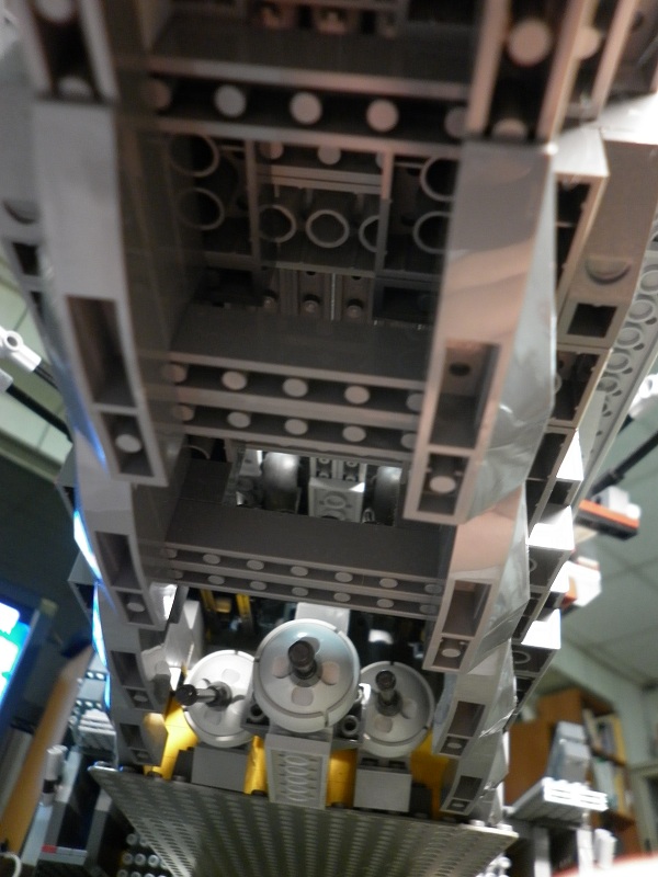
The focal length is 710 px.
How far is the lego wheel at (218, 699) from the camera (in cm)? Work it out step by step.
Edges: (218, 651), (218, 748)
Real span: about 2.8 cm
Span in the image = 748 - 651 = 97 px
Distance = focal length * real span / span in the image = 710 * 2.8 / 97 = 20.5 cm
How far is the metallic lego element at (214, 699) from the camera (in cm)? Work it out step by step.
Edges: (222, 650), (222, 749)
Real span: about 2.9 cm
Span in the image = 749 - 650 = 99 px
Distance = focal length * real span / span in the image = 710 * 2.9 / 99 = 20.8 cm
